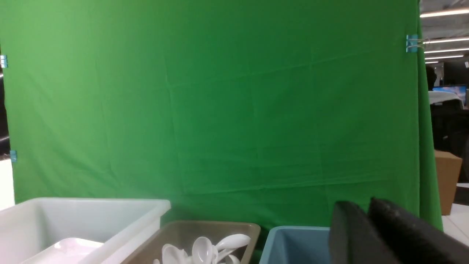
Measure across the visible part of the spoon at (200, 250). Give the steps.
Physical span ≈ 4.2 cm
Edge pixels: (192, 250), (213, 250)
Span in the image = 213 - 192 = 21 px
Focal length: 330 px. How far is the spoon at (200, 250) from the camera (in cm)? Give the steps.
Distance = focal length * physical span / span in the image = 330 * 4.2 / 21 = 66.0 cm
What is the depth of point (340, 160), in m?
0.69
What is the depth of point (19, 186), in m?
0.94
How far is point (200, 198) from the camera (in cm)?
77.6
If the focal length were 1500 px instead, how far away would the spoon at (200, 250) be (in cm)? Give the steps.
Distance = focal length * physical span / span in the image = 1500 * 4.2 / 21 = 300.0 cm
